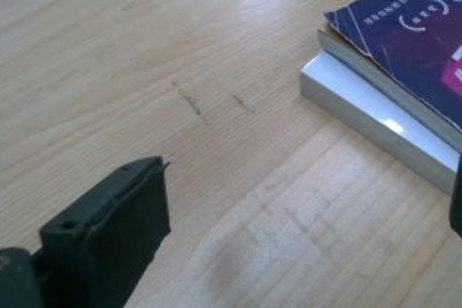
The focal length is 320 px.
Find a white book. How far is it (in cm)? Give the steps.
Pixel: (334, 88)
Opposite edges: (370, 140), (395, 104)
Span in the image = √((395 - 370)² + (140 - 104)²) = 44 px
True span ≈ 2.1 cm
Distance = focal length × true span / span in the image = 320 × 2.1 / 44 = 15.3 cm
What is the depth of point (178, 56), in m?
0.189
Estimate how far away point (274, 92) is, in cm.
17.2
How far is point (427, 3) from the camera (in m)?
0.159
